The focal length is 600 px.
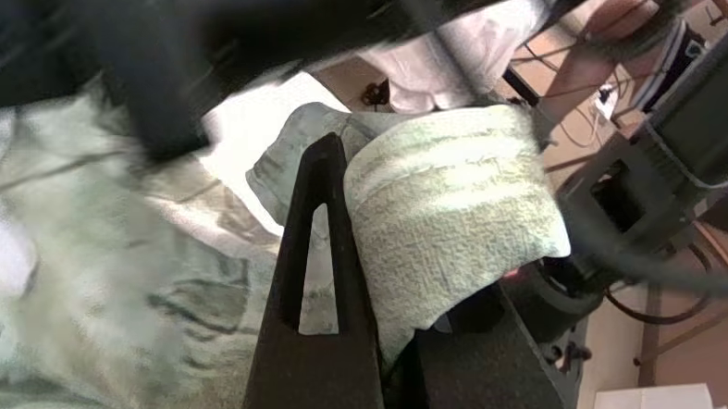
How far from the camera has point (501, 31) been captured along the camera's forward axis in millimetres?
1021

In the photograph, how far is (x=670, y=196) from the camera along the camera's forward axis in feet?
1.426

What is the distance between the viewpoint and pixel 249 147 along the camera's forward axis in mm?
513

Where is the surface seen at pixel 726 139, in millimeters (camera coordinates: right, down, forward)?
(225, -42, 394)

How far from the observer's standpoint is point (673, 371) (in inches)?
64.20

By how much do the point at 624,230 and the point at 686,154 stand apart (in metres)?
0.075

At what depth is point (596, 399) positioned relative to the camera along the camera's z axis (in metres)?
1.636

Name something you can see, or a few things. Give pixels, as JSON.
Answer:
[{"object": "shirt", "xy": [456, 209]}]

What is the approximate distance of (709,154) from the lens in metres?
0.406

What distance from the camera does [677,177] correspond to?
42.8 centimetres

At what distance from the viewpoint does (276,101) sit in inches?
21.86

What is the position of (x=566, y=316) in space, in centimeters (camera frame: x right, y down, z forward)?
(16.8, 9.2, 52.5)
